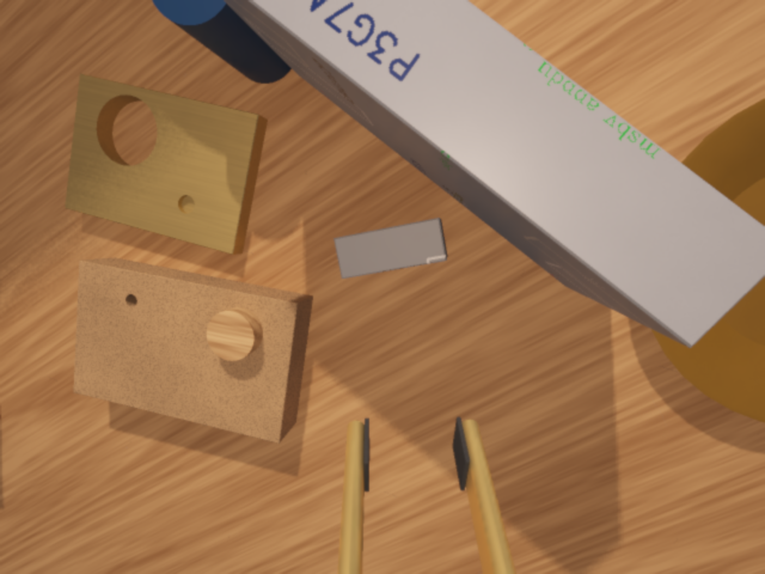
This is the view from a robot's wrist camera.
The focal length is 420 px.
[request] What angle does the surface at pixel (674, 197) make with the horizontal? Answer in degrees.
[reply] 0
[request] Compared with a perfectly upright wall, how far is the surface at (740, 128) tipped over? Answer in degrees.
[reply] 68
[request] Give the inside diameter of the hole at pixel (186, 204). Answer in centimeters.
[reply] 1.2
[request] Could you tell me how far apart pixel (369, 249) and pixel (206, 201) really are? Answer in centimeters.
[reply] 12.7
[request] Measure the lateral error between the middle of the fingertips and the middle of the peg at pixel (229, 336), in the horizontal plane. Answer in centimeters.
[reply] 12.5
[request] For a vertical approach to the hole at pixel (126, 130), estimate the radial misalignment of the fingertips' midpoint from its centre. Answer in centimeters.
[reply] 24.5
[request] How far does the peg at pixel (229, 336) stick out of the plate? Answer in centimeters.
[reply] 1.3
